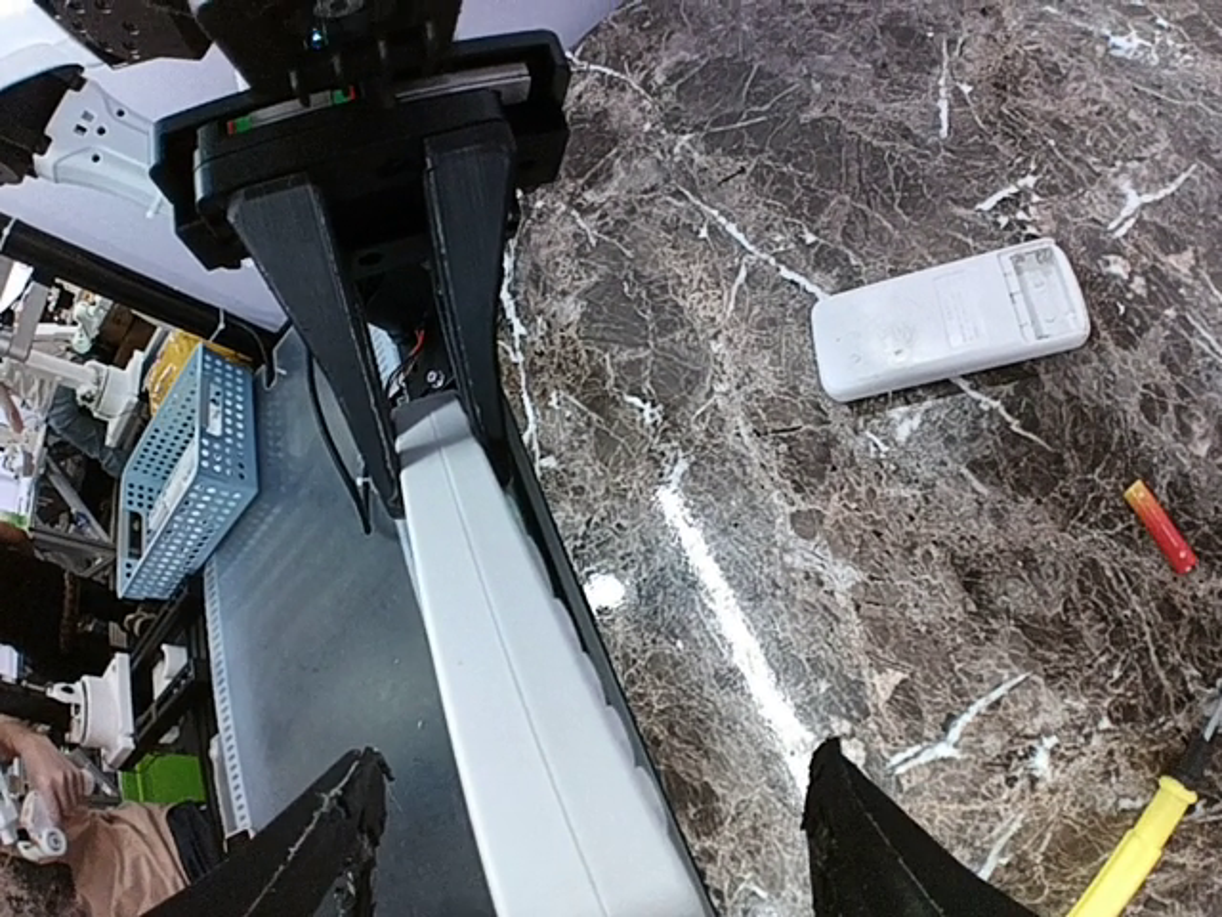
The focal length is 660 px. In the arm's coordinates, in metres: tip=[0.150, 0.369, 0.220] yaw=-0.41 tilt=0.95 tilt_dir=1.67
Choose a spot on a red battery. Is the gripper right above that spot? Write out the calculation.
Red battery: pixel (1138, 497)
Where the gripper would land: (870, 711)
Gap right in the picture ≈ 0.130 m
Gap up in the picture ≈ 0.071 m
Picture right, in the arm's axes = (cos(yaw), sin(yaw)) = (cos(-0.41), sin(-0.41)) = (0.917, -0.399)
Picture up, in the arm's axes = (-sin(yaw), cos(yaw)) = (0.399, 0.917)
Move = gap right × picture right + gap up × picture up = 0.130 × (0.917, -0.399) + 0.071 × (0.399, 0.917) = (0.148, 0.013) m
New position = tip + move = (0.150, 0.369) + (0.148, 0.013) = (0.298, 0.382) m
Length of the move = √(0.148² + 0.013²) = 0.149 m
Lined up (within 0.02 m)? 0.149 ≥ 0.02, so no
